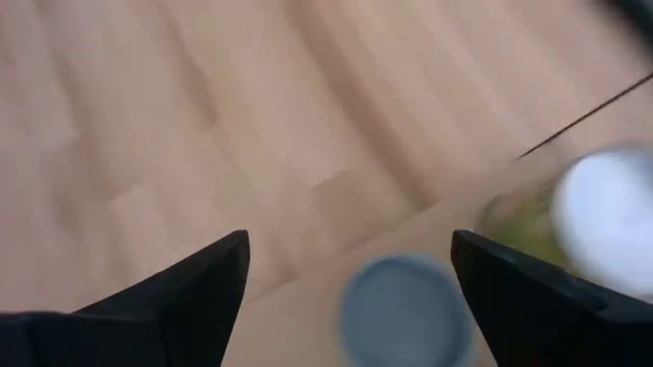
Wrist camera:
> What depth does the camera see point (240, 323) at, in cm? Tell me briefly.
Point (240, 323) has a depth from the camera of 25 cm.
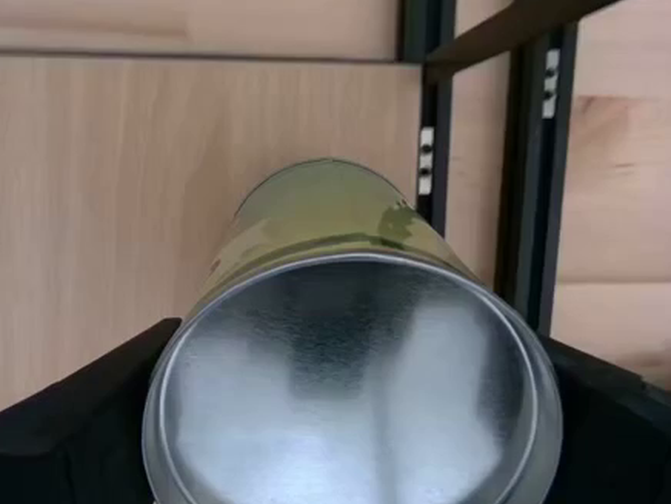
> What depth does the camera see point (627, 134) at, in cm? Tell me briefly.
Point (627, 134) has a depth from the camera of 27 cm.
